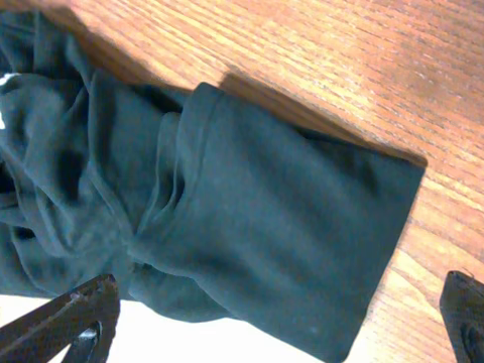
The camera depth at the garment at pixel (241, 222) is 24 cm.
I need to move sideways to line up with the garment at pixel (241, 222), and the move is 3 cm to the left.
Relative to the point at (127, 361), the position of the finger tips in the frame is higher.
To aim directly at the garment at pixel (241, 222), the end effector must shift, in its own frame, down.
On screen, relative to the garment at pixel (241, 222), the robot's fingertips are lower.
